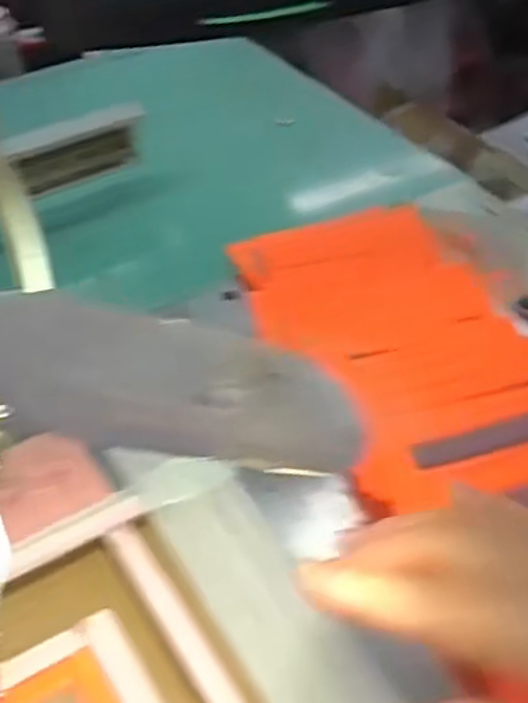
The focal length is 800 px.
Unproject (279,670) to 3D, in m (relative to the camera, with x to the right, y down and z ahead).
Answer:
(0.005, 0.129, 0.330)

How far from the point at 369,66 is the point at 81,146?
2.543 ft

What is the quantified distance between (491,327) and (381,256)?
0.085 meters

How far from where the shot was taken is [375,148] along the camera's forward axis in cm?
63.4

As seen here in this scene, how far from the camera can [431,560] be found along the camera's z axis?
239mm

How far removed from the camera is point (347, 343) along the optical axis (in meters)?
0.449

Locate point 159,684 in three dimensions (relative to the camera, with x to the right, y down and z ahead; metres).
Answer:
(-0.042, 0.133, 0.318)

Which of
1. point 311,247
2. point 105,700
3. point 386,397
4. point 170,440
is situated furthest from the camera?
point 311,247

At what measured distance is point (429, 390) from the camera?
0.427 m

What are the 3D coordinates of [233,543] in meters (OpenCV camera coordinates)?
(-0.015, 0.087, 0.366)

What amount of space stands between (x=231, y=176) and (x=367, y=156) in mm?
104

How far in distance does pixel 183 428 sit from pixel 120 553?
220 mm

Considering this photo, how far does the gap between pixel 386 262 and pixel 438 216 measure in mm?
184

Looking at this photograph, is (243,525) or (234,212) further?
(234,212)

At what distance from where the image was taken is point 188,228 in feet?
2.097

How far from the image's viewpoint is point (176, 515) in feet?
1.230

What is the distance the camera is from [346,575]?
24.2cm

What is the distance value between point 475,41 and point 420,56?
0.430 ft

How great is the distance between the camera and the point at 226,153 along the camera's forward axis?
0.630 m

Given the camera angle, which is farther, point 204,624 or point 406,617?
point 204,624

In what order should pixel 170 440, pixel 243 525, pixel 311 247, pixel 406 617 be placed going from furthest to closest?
pixel 311 247 > pixel 243 525 > pixel 406 617 > pixel 170 440

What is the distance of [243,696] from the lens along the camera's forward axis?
31.1 cm
